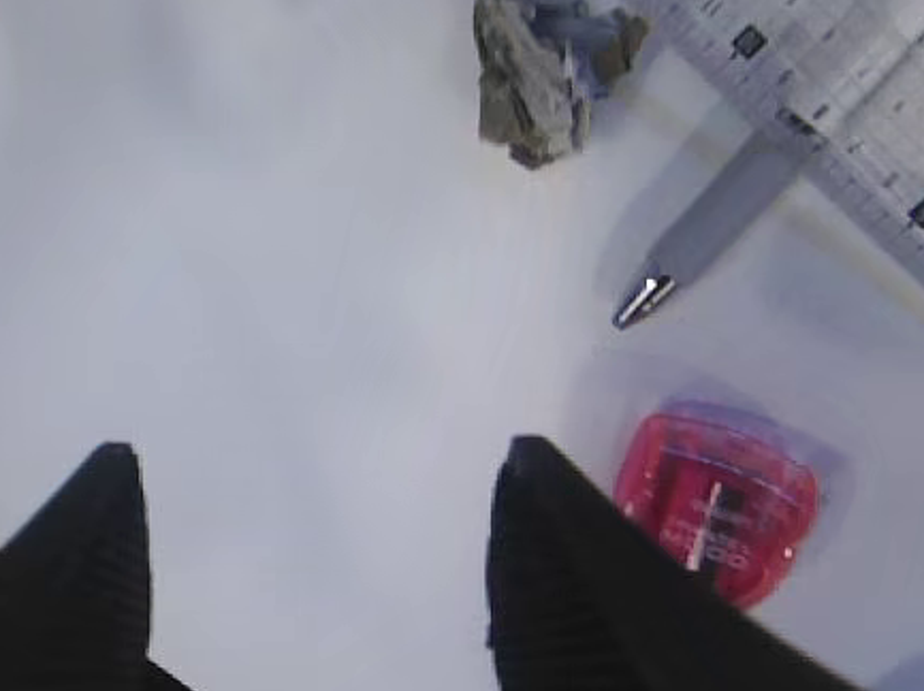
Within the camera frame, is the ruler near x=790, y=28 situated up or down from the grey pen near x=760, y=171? up
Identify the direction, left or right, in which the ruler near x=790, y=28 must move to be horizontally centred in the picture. left
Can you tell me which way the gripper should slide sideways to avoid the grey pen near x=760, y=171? left
